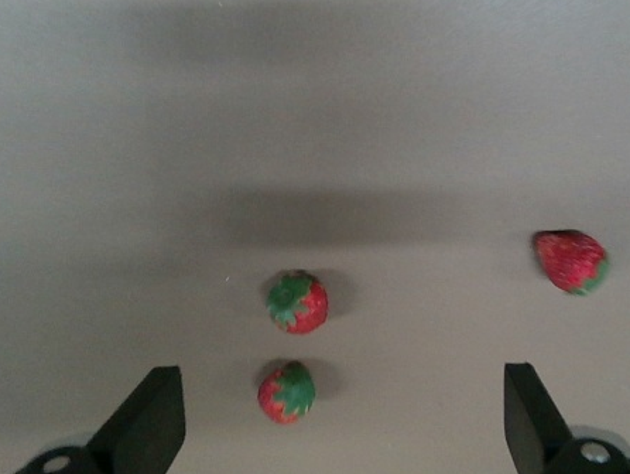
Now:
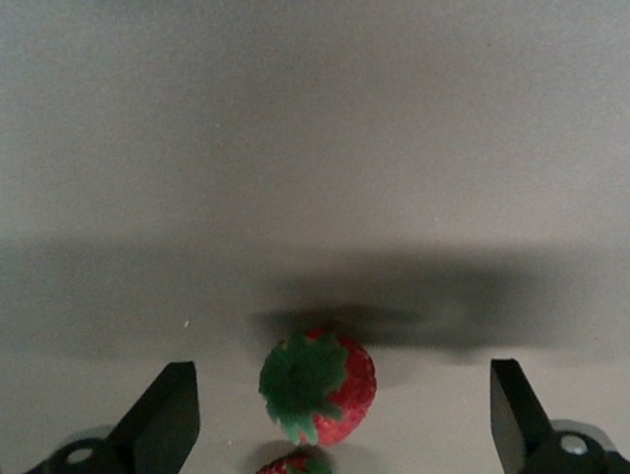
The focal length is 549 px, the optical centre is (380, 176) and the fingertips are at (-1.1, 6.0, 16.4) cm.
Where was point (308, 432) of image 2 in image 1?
[292, 320]
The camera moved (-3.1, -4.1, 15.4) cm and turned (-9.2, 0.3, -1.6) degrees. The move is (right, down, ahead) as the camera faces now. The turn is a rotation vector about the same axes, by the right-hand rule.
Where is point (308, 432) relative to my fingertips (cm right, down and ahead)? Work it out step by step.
Match in image 1: (292, 320)
Lens distortion: small
With the camera's turn undone = (292, 320) rotated by (9.2, -0.3, 1.6) degrees = (289, 226)
Parallax in y = 226 - 432 = -206 px
Pixels from centre = 226 - 176 = 50 px
Depth = (focal length * move down - pixels from centre * move ahead) / parallax = (549 * (-4.1) - 50 * 15.4) / (-206) = (-2250.9 - 770) / (-206) = -3020.9 / (-206) = 14.7 cm
Right of the camera = (x - centre x) * depth / focal length = (308 - 380) * 14.7 / 549 = -1.9 cm
Down from the camera = (y - centre y) * depth / focal length = (432 - 176) * 14.7 / 549 = 6.9 cm
Offset = (right, down, depth) - fingertips = (-1.9, 6.9, 14.7) - (-1.1, 6.0, 16.4) = (-0.8, 0.9, -1.7) cm
Would the fingertips close on that exact spot? yes
